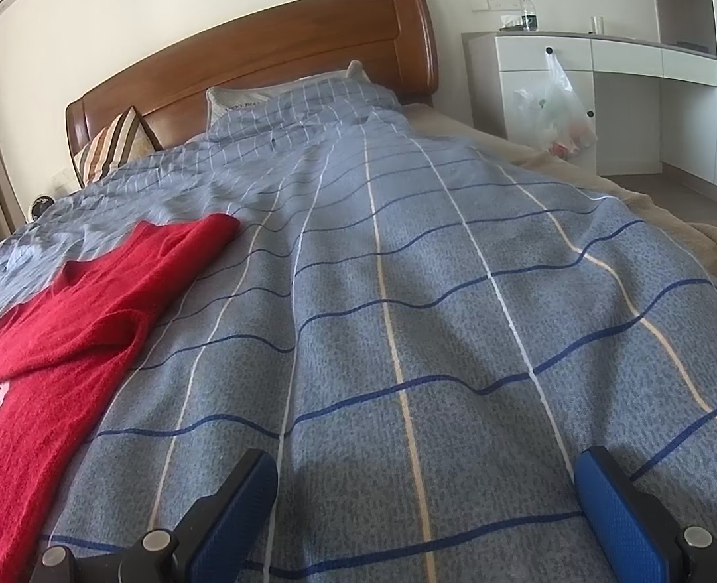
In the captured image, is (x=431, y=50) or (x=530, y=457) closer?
(x=530, y=457)

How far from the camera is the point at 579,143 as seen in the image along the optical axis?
134.8 centimetres

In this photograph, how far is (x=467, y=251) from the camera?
0.626 ft

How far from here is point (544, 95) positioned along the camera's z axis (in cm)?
127.5

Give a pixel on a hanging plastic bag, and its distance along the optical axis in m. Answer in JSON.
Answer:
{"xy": [558, 106], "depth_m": 1.277}

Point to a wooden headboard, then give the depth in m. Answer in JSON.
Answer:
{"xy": [286, 46], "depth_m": 1.486}

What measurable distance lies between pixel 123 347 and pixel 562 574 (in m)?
0.231

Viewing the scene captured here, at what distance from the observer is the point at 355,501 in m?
0.101

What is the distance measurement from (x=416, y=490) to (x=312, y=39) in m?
1.789

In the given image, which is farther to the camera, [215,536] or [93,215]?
[93,215]

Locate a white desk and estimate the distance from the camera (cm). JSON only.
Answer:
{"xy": [591, 60], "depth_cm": 120.9}

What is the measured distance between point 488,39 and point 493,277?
60.53 inches

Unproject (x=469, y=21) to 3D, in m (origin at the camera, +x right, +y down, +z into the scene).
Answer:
(0.446, -1.273, 1.546)

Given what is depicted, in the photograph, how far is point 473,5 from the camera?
150.3 centimetres

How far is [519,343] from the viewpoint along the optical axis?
0.445 ft

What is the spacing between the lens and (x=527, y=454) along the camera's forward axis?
10.1 centimetres

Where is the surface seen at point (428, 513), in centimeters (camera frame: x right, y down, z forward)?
(1.7, 5.7, 9.2)

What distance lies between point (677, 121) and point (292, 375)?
237.3 cm

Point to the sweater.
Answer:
(40, 365)

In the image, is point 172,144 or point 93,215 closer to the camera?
point 93,215

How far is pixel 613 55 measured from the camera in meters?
1.190
